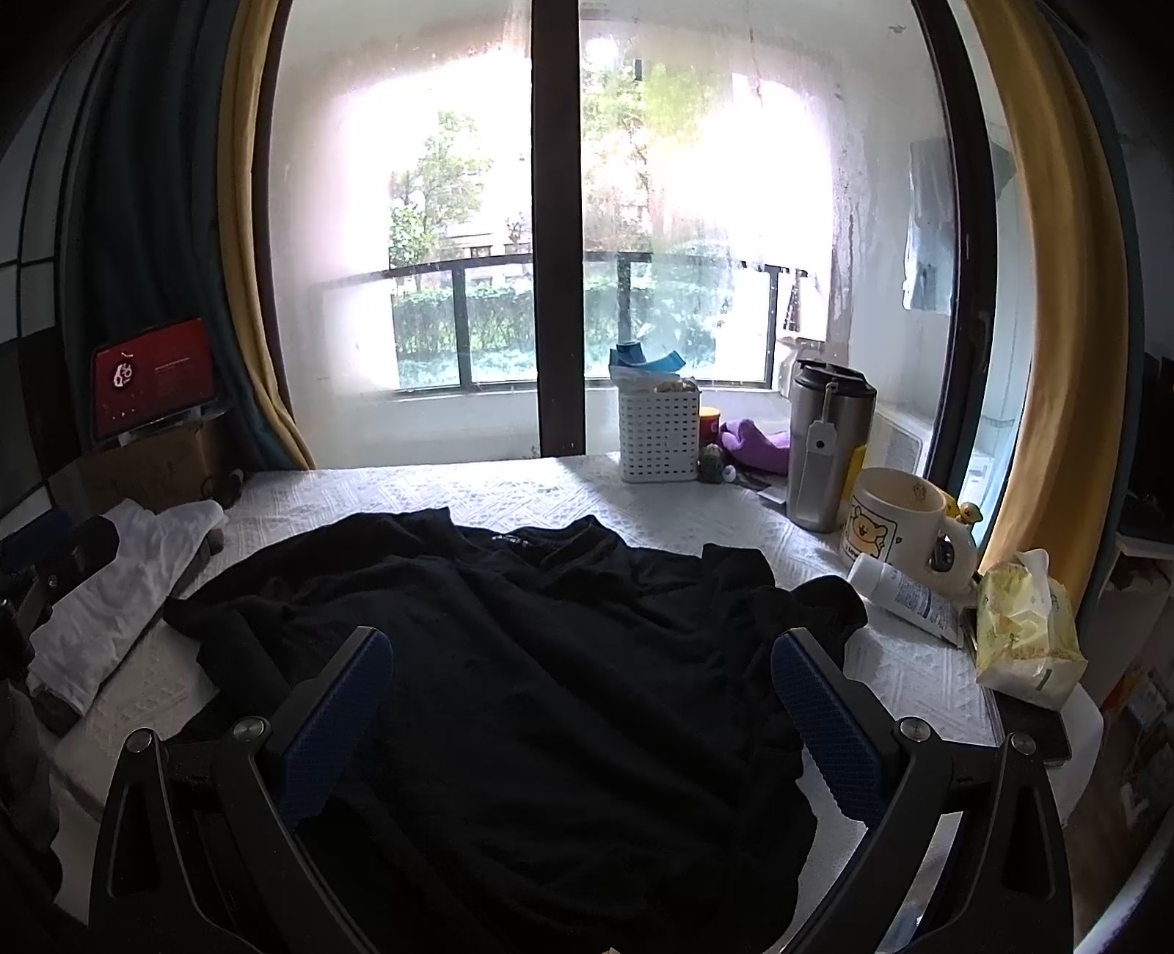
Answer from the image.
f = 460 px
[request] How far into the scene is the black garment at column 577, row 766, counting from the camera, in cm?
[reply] around 21.8 cm
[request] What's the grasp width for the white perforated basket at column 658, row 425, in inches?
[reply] around 3.7 in
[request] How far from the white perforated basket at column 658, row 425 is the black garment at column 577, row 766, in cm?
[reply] around 39.8 cm
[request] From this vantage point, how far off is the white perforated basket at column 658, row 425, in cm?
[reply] around 52.5 cm
